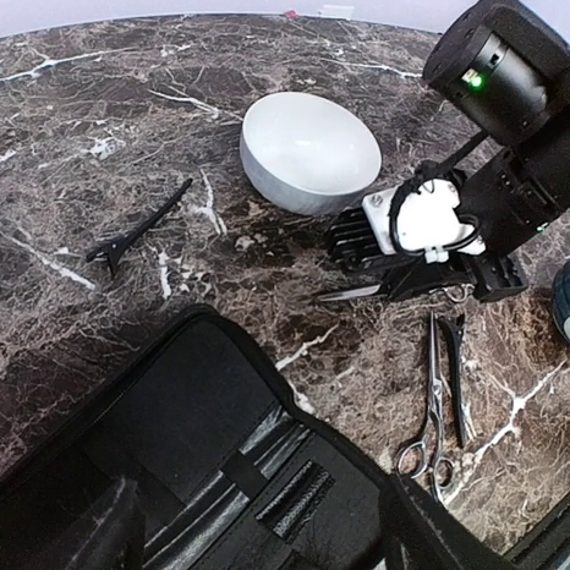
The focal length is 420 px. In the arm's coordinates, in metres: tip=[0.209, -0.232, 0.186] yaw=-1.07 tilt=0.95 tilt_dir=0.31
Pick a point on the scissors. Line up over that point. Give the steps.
Scissors: pixel (439, 465)
Where the gripper would land: (195, 493)
Gap right in the picture ≈ 0.188 m
Gap up in the picture ≈ 0.010 m
Picture right, in the arm's axes = (cos(yaw), sin(yaw)) = (cos(-1.07), sin(-1.07)) = (0.480, -0.877)
Picture up, in the arm's axes = (-sin(yaw), cos(yaw)) = (0.877, 0.480)
Move = gap right * picture right + gap up * picture up = 0.188 * (0.480, -0.877) + 0.010 * (0.877, 0.480) = (0.099, -0.160) m
New position = tip + move = (0.209, -0.232) + (0.099, -0.160) = (0.308, -0.392) m
Length of the move = sqrt(0.099^2 + (-0.160)^2) = 0.188 m
Lined up already (within 0.02 m)? 0.188 >= 0.02, so no
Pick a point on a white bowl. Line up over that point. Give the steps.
White bowl: pixel (308, 154)
Where the gripper would land: (195, 493)
Gap right in the picture ≈ 0.086 m
Gap up in the picture ≈ 0.274 m
Picture right, in the arm's axes = (cos(yaw), sin(yaw)) = (cos(-1.07), sin(-1.07)) = (0.480, -0.877)
Picture up, in the arm's axes = (-sin(yaw), cos(yaw)) = (0.877, 0.480)
Move = gap right * picture right + gap up * picture up = 0.086 * (0.480, -0.877) + 0.274 * (0.877, 0.480) = (0.282, 0.056) m
New position = tip + move = (0.209, -0.232) + (0.282, 0.056) = (0.491, -0.176) m
Length of the move = sqrt(0.282^2 + 0.056^2) = 0.288 m
Lined up already (within 0.02 m)? 0.288 >= 0.02, so no
